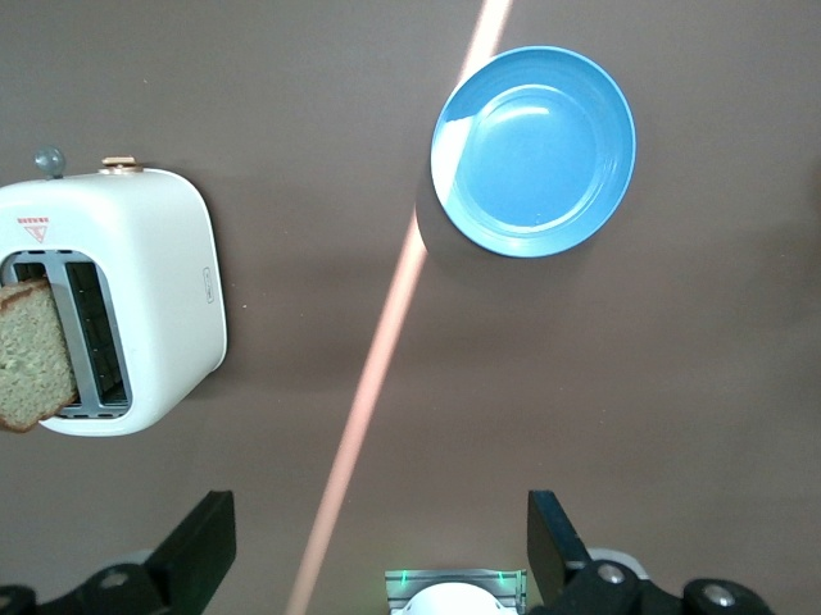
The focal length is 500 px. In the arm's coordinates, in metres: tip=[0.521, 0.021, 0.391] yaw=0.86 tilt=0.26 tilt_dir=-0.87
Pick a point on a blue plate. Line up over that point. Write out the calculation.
Blue plate: pixel (534, 147)
Where the gripper would land: (421, 244)
Error right in the image ≈ 0.114 m
Error up in the image ≈ 0.099 m
Image right, in the arm's axes = (cos(yaw), sin(yaw)) = (cos(0.86), sin(0.86)) = (0.652, 0.758)
Image up, in the arm's axes = (-sin(yaw), cos(yaw)) = (-0.758, 0.652)
Move = error right × image right + error up × image up = 0.114 × (0.652, 0.758) + 0.099 × (-0.758, 0.652) = (-0.001, 0.151) m
Goal = tip + move = (0.521, 0.021) + (-0.001, 0.151) = (0.520, 0.172) m
Distance to move = √((-0.001)² + 0.151²) = 0.151 m
Lined up already (within 0.02 m)? 0.151 ≥ 0.02, so no
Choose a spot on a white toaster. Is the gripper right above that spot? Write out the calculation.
White toaster: pixel (118, 237)
Where the gripper would land: (421, 244)
Error right in the image ≈ -0.231 m
Error up in the image ≈ 0.041 m
Image right, in the arm's axes = (cos(yaw), sin(yaw)) = (cos(0.86), sin(0.86)) = (0.652, 0.758)
Image up, in the arm's axes = (-sin(yaw), cos(yaw)) = (-0.758, 0.652)
Move = error right × image right + error up × image up = -0.231 × (0.652, 0.758) + 0.041 × (-0.758, 0.652) = (-0.182, -0.148) m
Goal = tip + move = (0.521, 0.021) + (-0.182, -0.148) = (0.339, -0.127) m
Distance to move = √((-0.182)² + (-0.148)²) = 0.235 m
Lined up (within 0.02 m)? 0.235 ≥ 0.02, so no
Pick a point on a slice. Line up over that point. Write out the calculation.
Slice: pixel (39, 387)
Where the gripper would land: (421, 244)
Error right in the image ≈ -0.302 m
Error up in the image ≈ -0.072 m
Image right, in the arm's axes = (cos(yaw), sin(yaw)) = (cos(0.86), sin(0.86)) = (0.652, 0.758)
Image up, in the arm's axes = (-sin(yaw), cos(yaw)) = (-0.758, 0.652)
Move = error right × image right + error up × image up = -0.302 × (0.652, 0.758) + (-0.072) × (-0.758, 0.652) = (-0.142, -0.276) m
Goal = tip + move = (0.521, 0.021) + (-0.142, -0.276) = (0.379, -0.255) m
Distance to move = √((-0.142)² + (-0.276)²) = 0.310 m
Lined up already (within 0.02 m)? 0.310 ≥ 0.02, so no
